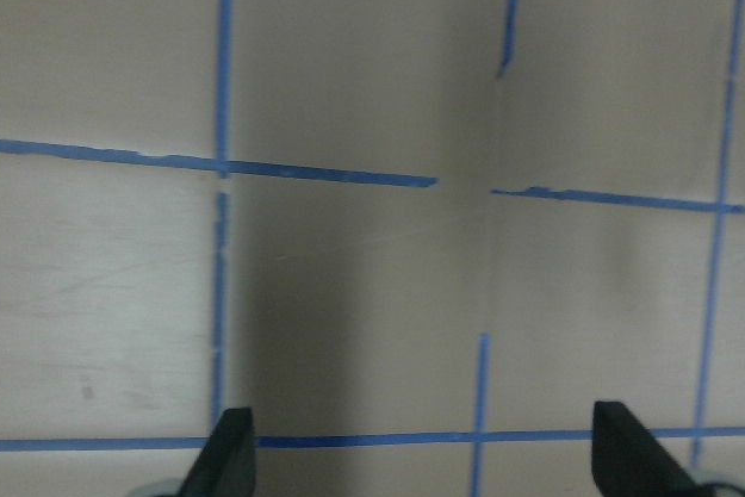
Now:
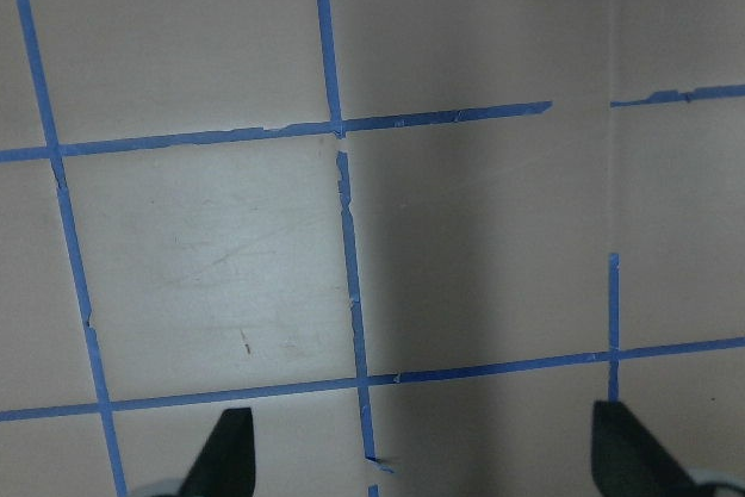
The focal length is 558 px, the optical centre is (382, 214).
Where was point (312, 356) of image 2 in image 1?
[158, 409]
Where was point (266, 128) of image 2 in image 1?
[143, 153]
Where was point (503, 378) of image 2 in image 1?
[366, 451]
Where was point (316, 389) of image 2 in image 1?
[157, 446]
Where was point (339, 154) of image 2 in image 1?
[219, 194]
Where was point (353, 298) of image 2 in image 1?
[215, 349]
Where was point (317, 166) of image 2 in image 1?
[195, 203]
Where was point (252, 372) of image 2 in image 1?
[85, 420]
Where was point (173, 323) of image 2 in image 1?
[0, 355]
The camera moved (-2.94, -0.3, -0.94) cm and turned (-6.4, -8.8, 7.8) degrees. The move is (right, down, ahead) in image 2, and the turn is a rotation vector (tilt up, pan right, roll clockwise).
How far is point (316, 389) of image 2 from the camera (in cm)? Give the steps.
In image 1: (157, 446)
Lens distortion: small
With the camera's turn undone = (157, 446) rotated by (6.4, 8.8, -7.8) degrees = (284, 388)
Disparity in x = 284 − 316 = -32 px
Pixels from centre = 284 − 382 = -98 px
Depth = (focal length × move right − pixels from centre × move ahead) ÷ disparity = (558 × (-2.94) − (-98) × (-0.94)) ÷ (-32) = (-1640.52 − 92.12) ÷ (-32) = -1732.64 ÷ (-32) = 54.1 cm
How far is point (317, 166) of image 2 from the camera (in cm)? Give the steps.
In image 1: (195, 203)
Lens distortion: small
With the camera's turn undone = (195, 203) rotated by (6.4, 8.8, -7.8) degrees = (281, 161)
Disparity in x = 281 − 317 = -36 px
Pixels from centre = 281 − 382 = -101 px
Depth = (focal length × move right − pixels from centre × move ahead) ÷ disparity = (558 × (-2.94) − (-101) × (-0.94)) ÷ (-36) = (-1640.52 − 94.94) ÷ (-36) = -1735.46 ÷ (-36) = 48.2 cm
